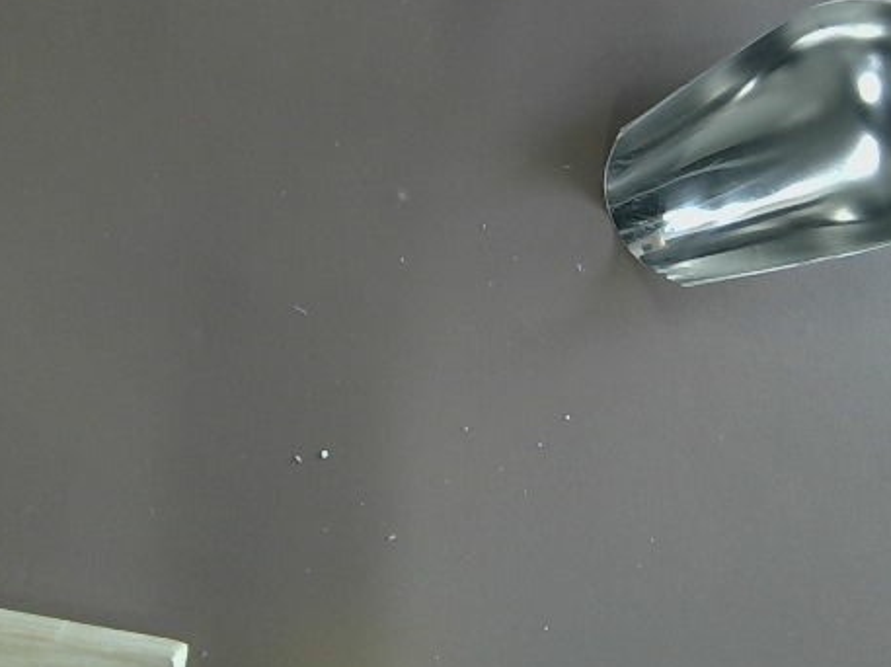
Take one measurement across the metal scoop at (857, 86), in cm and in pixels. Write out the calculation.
Actual span ≈ 9.8 cm
Edge pixels: (840, 1), (889, 241)
Span in the image = √((889 − 840)² + (241 − 1)²) = 245 px
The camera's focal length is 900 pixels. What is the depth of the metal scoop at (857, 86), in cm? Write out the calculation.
Distance from the camera = focal length × actual span / span in the image = 900 × 9.8 / 245 = 36.0 cm
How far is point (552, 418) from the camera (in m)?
0.378
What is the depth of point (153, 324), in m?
0.376
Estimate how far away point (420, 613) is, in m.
0.372
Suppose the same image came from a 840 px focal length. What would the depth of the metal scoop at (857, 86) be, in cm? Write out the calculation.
Distance from the camera = focal length × actual span / span in the image = 840 × 9.8 / 245 = 33.6 cm
